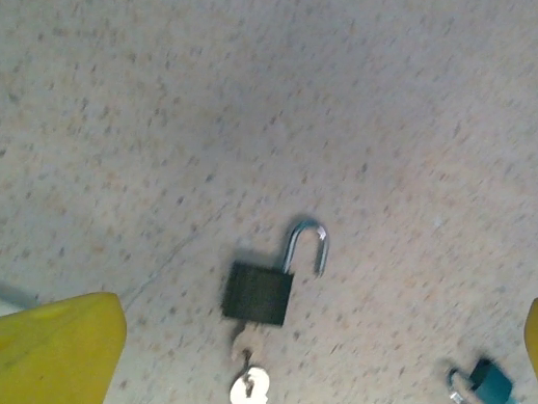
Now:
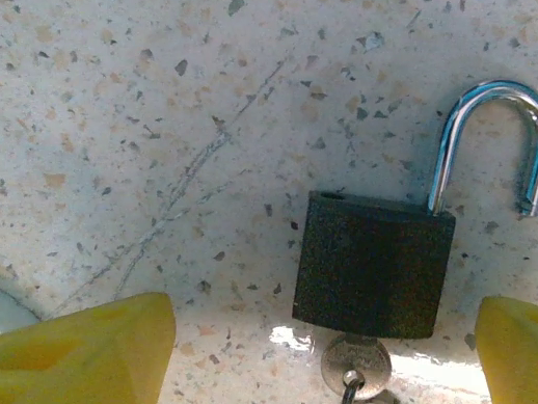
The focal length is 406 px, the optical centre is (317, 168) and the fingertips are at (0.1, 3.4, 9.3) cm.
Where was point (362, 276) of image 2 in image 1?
[257, 295]
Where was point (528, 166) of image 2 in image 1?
[319, 255]
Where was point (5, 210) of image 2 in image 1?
[60, 264]
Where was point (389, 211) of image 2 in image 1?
[270, 268]
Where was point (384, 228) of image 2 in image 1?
[267, 275]
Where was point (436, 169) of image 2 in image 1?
[286, 254]
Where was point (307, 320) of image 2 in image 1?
[230, 314]
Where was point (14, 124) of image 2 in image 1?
[80, 218]
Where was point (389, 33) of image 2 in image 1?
[270, 199]
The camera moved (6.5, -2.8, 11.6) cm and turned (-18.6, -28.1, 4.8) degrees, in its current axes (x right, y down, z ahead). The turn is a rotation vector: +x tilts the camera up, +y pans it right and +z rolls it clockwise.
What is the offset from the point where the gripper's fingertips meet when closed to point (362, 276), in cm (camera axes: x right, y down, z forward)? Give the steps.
In image 1: (257, 295)
Lens distortion: small
Without the rotation = (257, 295) rotated by (18.6, 28.1, -4.8) degrees = (468, 156)
Parallax in y = 156 - 276 = -120 px
Pixels from centre = 156 - 168 = -12 px
Depth = (focal length × move down - pixels from centre × move ahead) / parallax = (406 × (-2.8) - (-12) × 11.6) / (-120) = (-1136.8 - (-139.2)) / (-120) = -997.6 / (-120) = 8.3 cm
Right of the camera = (x - centre x) × depth / focal length = (362 - 317) × 8.3 / 406 = 0.9 cm
Down from the camera = (y - centre y) × depth / focal length = (276 - 168) × 8.3 / 406 = 2.2 cm
From the fingertips = (right, down, depth) - fingertips = (0.9, 2.2, 8.3) - (0.1, 3.4, 9.3) = (0.8, -1.2, -1.0) cm
Between the fingers? maybe
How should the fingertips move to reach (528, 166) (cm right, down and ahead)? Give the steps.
In image 1: (319, 255)
Lens distortion: small
Without the rotation = (319, 255) rotated by (18.6, 28.1, -4.8) degrees = (539, 112)
Parallax in y = 112 - 166 = -54 px
Pixels from centre = 112 - 168 = -56 px
Depth = (focal length × move down - pixels from centre × move ahead) / parallax = (406 × (-2.8) - (-56) × 11.6) / (-54) = (-1136.8 - (-649.6)) / (-54) = -487.2 / (-54) = 9.0 cm
Right of the camera = (x - centre x) × depth / focal length = (528 - 317) × 9.0 / 406 = 4.7 cm
Down from the camera = (y - centre y) × depth / focal length = (166 - 168) × 9.0 / 406 = 0.0 cm
From the fingertips = (right, down, depth) - fingertips = (4.7, 0.0, 9.0) - (0.1, 3.4, 9.3) = (4.6, -3.4, -0.3) cm
Between the fingers? no
